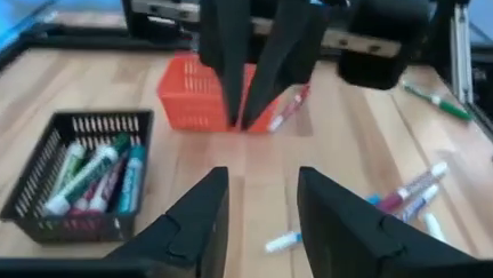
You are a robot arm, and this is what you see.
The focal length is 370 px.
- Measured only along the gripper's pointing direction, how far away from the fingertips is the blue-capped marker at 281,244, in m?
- 0.180 m
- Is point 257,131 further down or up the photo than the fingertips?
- Up
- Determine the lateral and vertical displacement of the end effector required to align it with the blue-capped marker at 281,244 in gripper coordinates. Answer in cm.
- Right by 3.4 cm, then down by 16.3 cm
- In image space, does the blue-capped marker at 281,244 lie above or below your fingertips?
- Below
